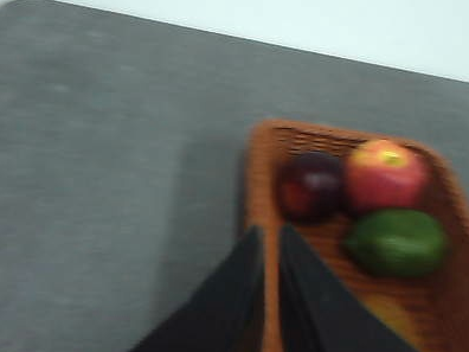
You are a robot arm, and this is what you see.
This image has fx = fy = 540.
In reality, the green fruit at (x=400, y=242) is 2.0 in wide.
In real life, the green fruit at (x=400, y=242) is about 3.2 in long.
